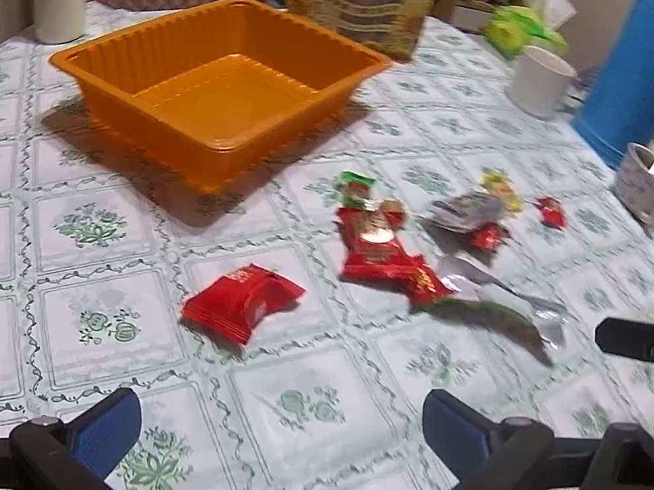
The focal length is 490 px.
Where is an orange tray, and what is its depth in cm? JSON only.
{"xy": [213, 86], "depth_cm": 49.3}
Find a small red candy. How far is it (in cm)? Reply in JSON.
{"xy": [553, 216], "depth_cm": 44.4}
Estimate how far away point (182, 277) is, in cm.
32.7
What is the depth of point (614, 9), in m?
0.993
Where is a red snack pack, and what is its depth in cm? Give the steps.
Pixel: (235, 302)
Edges: (220, 277), (259, 321)
Size in pixels = √((259 − 220)² + (321 − 277)²) = 59 px
Actual size ≈ 3.6 cm
Distance from the camera = focal length × actual size / size in pixels = 490 × 3.6 / 59 = 29.9 cm
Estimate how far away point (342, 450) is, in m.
0.267
